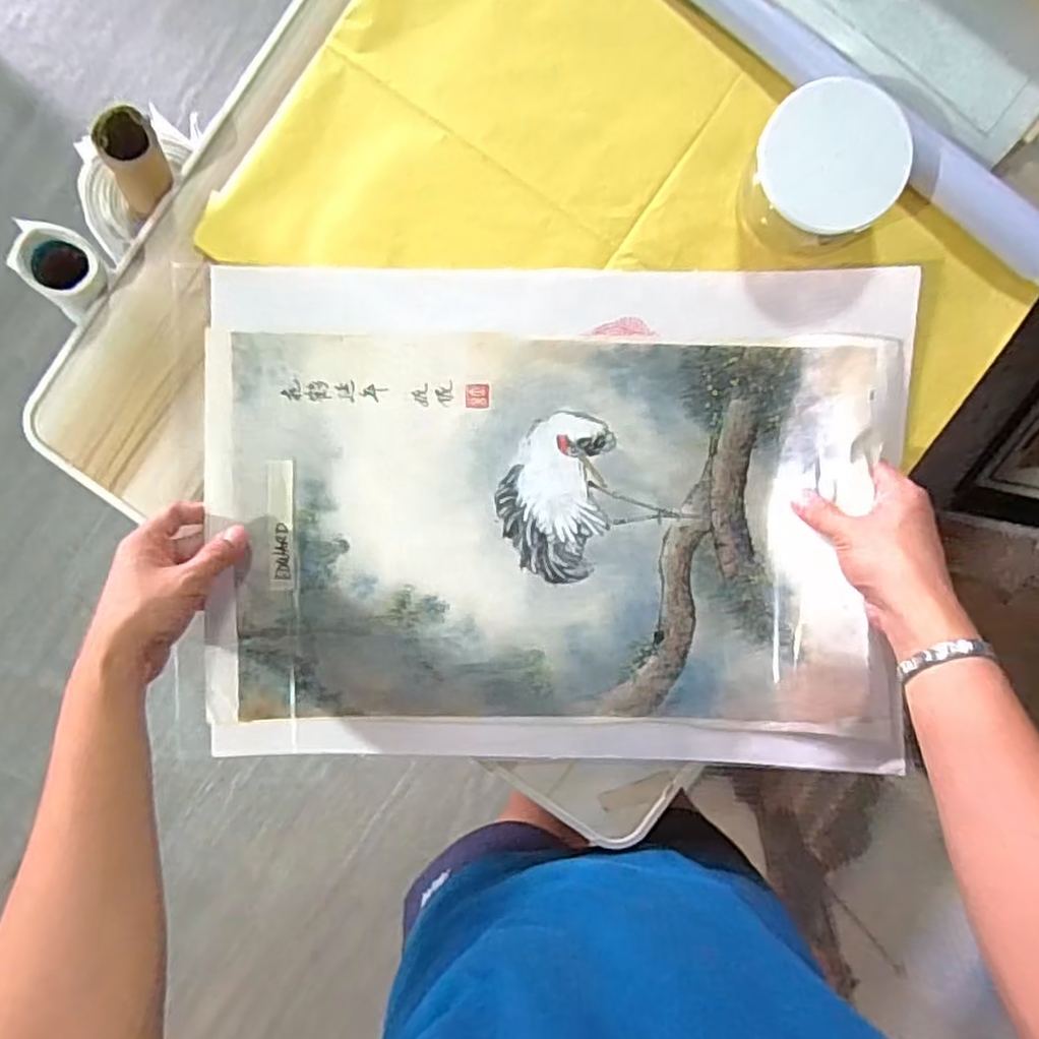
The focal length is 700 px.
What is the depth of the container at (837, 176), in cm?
49.5
